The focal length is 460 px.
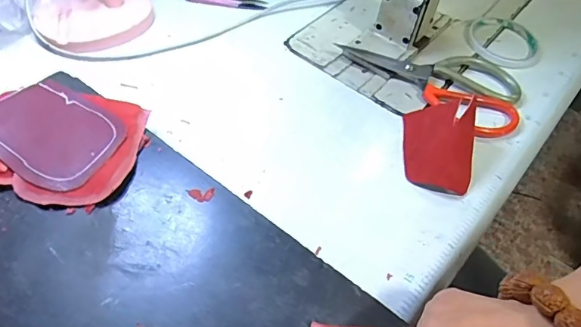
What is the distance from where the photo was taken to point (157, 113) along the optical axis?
453 millimetres

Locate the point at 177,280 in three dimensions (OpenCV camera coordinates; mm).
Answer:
(-79, 82, 321)

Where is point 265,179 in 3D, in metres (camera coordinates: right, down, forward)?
(-0.022, 0.015, 0.410)

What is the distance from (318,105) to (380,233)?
158mm

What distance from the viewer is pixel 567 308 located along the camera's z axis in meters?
0.23

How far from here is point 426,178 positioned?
1.360 feet

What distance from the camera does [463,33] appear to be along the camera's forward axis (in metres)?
0.57

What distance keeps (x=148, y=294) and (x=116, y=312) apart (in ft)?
0.07

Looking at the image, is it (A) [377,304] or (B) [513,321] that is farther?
(A) [377,304]

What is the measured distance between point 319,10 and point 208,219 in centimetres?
34.7

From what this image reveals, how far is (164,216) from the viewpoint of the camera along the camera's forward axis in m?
0.35

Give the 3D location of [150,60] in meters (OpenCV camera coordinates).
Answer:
(-0.153, -0.112, 0.499)

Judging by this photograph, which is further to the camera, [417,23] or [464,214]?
[417,23]

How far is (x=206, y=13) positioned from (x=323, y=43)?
0.500 feet

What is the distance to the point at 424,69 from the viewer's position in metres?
0.50

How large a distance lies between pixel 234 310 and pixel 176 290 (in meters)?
0.04

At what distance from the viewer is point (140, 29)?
51.7cm

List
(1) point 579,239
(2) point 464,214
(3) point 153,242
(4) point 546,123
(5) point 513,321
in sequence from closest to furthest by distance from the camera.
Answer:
(5) point 513,321
(3) point 153,242
(2) point 464,214
(4) point 546,123
(1) point 579,239

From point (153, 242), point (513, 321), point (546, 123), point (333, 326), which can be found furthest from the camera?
point (546, 123)

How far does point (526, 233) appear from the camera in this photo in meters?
1.28

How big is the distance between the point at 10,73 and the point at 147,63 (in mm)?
157

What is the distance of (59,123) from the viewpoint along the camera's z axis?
1.275 feet

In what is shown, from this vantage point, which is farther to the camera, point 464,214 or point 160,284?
point 464,214
